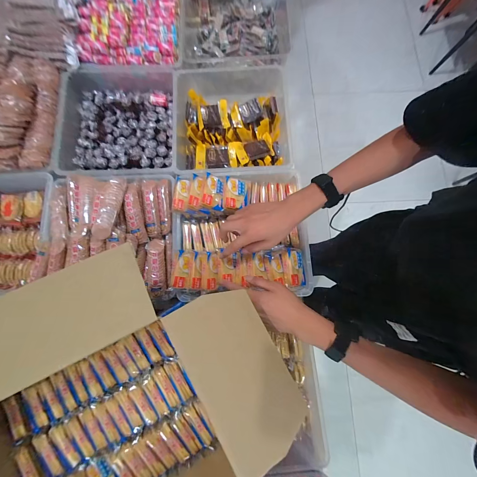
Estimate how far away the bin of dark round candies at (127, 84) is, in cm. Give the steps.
Edges: (50, 167), (170, 67)
Actual span: about 39.8 cm
Span in the image = sqrt((170 - 50)^2 + (167 - 67)^2) = 156 px
Focal length: about 230 px
Distance = focal length * actual span / span in the image = 230 * 39.8 / 156 = 58.7 cm
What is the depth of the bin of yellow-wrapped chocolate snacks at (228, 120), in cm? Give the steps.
Edges: (173, 117), (285, 117)
Actual span: about 30.4 cm
Span in the image = 285 - 173 = 112 px
Distance = focal length * actual span / span in the image = 230 * 30.4 / 112 = 62.4 cm
